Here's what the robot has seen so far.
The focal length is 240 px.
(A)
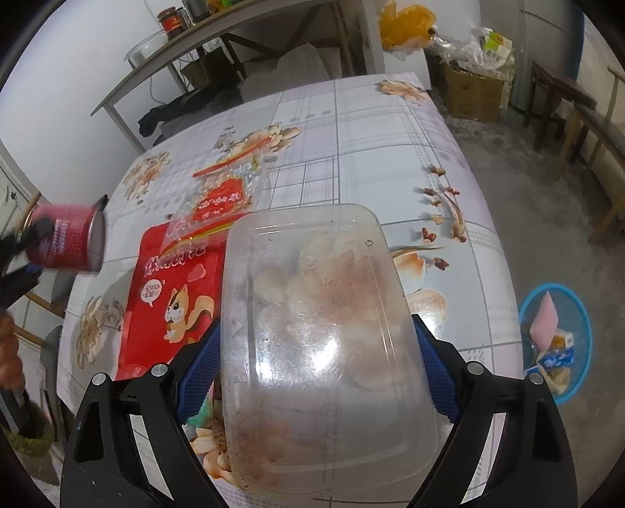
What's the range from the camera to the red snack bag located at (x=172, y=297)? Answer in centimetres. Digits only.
18.9
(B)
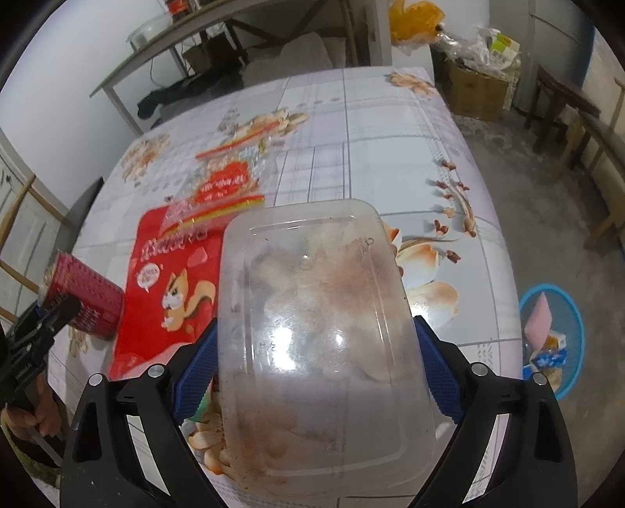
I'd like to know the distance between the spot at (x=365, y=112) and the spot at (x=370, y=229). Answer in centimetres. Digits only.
21.2
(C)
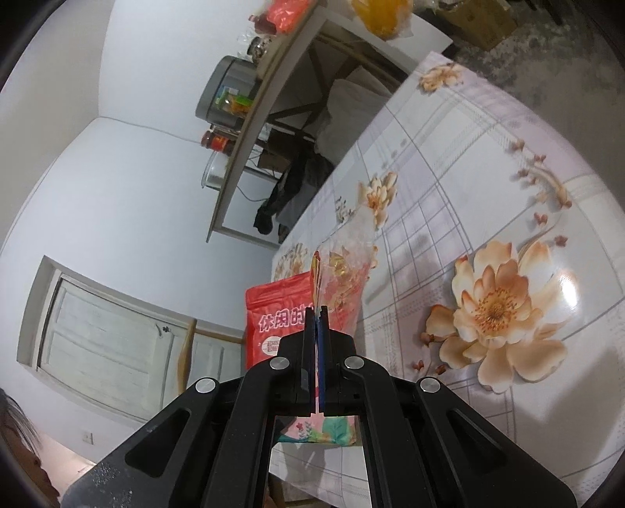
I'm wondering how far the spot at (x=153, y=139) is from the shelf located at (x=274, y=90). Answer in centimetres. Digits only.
211.0
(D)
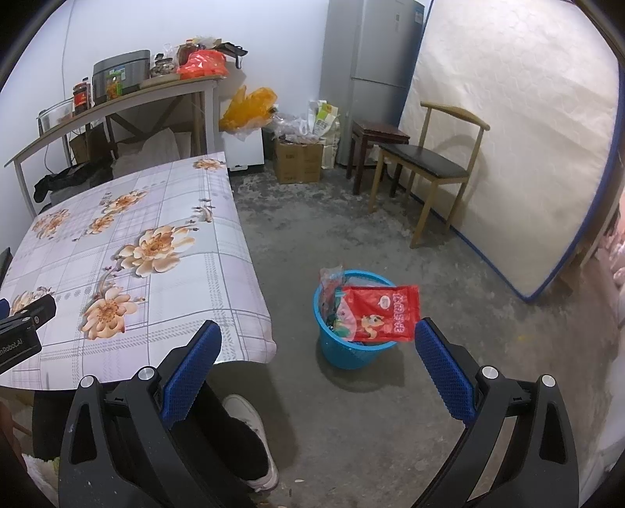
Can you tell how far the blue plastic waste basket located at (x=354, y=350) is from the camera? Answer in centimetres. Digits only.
50.3
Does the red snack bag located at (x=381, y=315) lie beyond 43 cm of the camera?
yes
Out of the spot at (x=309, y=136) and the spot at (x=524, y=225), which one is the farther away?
spot at (x=309, y=136)
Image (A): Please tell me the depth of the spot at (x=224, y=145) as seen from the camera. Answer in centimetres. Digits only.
32.2
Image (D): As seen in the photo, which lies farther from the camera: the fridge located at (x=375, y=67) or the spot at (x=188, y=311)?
fridge located at (x=375, y=67)
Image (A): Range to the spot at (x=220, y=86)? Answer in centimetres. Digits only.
83.4
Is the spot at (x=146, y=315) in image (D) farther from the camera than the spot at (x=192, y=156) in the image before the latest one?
no
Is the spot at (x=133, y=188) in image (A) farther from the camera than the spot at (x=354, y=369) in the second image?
yes
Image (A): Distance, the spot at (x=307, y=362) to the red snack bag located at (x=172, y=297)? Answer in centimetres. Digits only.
16.6
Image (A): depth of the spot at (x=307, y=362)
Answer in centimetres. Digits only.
8.5
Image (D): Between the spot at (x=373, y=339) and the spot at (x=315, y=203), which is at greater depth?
spot at (x=315, y=203)
